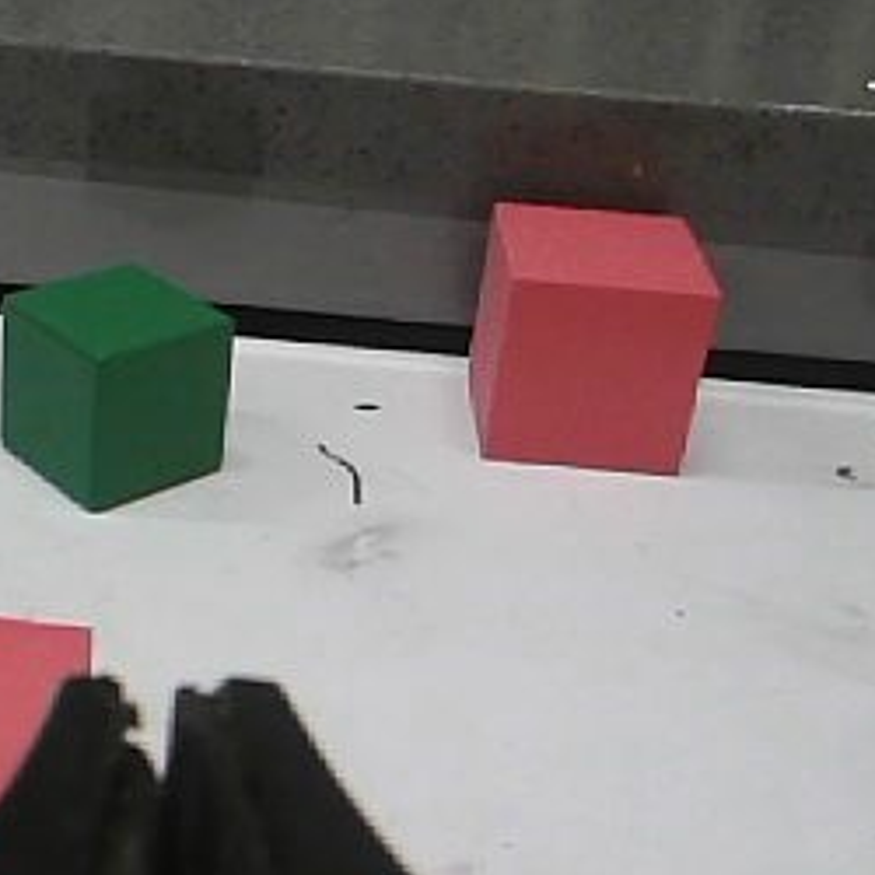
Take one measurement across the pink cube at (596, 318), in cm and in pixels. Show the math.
Actual size ≈ 7.9 cm
Edge pixels: (583, 463), (606, 212)
Size in pixels = √((606 - 583)² + (463 - 212)²) = 252 px
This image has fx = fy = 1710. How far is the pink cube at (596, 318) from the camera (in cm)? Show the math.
Distance = focal length · actual size / size in pixels = 1710 · 7.9 / 252 = 53.6 cm
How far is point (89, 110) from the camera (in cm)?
55.7
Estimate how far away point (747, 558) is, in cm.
48.1
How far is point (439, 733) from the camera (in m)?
0.404
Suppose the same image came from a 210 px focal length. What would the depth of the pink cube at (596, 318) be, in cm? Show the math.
Distance = focal length · actual size / size in pixels = 210 · 7.9 / 252 = 6.6 cm
